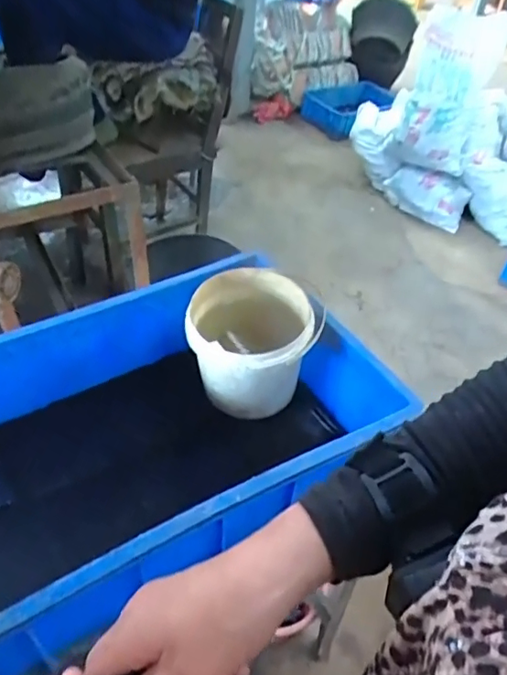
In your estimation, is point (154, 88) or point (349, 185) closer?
point (154, 88)

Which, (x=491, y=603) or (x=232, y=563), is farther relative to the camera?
(x=232, y=563)

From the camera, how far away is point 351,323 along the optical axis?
5.965ft

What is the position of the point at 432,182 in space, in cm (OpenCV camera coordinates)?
(78.1, -67.7, 235.4)

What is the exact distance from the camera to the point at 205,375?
716 mm

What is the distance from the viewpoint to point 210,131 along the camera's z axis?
1.730 m

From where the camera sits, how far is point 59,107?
1.181 meters

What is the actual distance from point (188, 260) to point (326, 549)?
1516 mm

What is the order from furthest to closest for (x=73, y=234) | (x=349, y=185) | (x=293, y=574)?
(x=349, y=185)
(x=73, y=234)
(x=293, y=574)

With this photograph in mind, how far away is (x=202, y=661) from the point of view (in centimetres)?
26.0

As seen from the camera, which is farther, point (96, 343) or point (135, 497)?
point (96, 343)

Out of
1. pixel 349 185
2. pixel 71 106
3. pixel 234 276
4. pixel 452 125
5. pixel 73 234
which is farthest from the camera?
pixel 349 185

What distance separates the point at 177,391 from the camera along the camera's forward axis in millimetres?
718

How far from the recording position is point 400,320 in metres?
1.870

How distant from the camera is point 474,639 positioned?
0.618ft

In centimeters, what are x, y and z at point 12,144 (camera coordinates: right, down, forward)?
(-53.9, -43.3, 120.5)

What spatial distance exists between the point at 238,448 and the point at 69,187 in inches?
49.78

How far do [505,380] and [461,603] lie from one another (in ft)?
0.496

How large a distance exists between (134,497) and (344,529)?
0.411 metres

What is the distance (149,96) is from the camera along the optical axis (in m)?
1.569

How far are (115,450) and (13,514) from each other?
131mm

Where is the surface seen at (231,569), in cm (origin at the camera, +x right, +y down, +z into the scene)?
(-1.1, 11.8, 27.4)

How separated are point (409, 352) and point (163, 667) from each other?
65.39 inches
